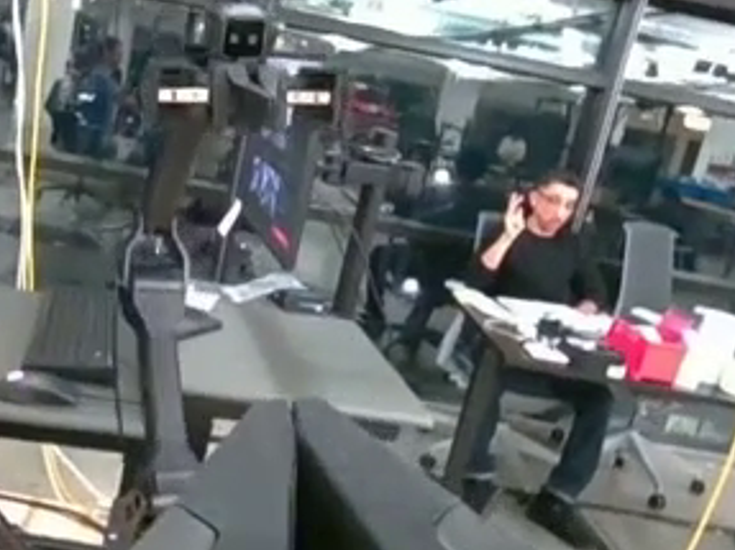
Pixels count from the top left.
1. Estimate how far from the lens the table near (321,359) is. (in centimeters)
Approximately 154.4 cm.
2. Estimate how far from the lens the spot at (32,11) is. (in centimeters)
Approximately 392.2 cm.
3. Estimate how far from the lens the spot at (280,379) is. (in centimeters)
Approximately 138.6 cm.
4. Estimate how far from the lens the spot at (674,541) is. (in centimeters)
Approximately 380.3 cm.
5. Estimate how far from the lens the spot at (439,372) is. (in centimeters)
Approximately 433.5 cm.
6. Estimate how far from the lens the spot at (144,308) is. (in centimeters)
Approximately 96.6 cm.
